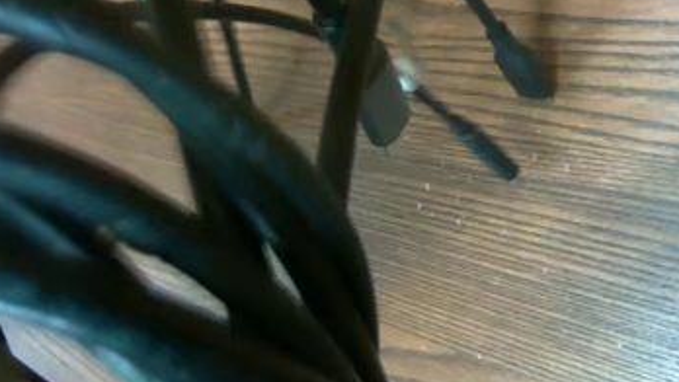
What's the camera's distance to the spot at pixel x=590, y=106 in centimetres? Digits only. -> 20.4
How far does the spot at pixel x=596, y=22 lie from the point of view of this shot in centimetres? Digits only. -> 19.5
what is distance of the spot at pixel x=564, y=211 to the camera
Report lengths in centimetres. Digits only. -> 22.2
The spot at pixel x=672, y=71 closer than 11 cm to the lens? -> no
